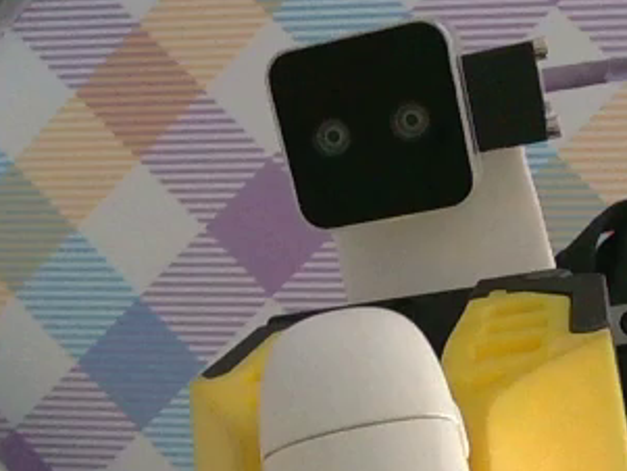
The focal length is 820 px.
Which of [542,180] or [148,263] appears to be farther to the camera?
[148,263]

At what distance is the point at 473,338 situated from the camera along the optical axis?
12.7cm

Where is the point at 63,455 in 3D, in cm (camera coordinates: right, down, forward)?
(-23.1, 20.5, 77.6)

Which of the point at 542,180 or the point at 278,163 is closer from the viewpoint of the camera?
the point at 542,180

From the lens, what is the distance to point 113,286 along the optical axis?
0.770 metres

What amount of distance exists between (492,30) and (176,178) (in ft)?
1.017

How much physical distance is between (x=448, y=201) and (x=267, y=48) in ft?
1.943

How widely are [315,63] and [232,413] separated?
89 mm

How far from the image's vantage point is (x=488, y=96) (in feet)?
0.582

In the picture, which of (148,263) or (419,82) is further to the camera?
(148,263)

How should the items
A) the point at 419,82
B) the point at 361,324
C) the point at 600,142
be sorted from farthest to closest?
the point at 600,142 > the point at 419,82 > the point at 361,324

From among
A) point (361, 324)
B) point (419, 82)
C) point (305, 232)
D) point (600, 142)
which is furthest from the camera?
point (305, 232)

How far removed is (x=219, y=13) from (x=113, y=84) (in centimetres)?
11.8

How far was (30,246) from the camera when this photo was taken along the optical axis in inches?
31.07

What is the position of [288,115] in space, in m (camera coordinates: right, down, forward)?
(-0.005, -0.026, 0.180)

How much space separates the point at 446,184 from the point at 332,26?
58.1 centimetres

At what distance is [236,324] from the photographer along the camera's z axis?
74.4 centimetres

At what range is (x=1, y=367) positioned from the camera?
0.793 meters

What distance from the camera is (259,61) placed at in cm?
74.4

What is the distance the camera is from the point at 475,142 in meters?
0.179

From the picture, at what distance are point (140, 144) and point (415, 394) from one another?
28.05 inches

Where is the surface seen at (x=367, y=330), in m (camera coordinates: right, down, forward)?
(0.006, 0.010, 0.087)

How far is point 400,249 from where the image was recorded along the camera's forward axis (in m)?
0.184
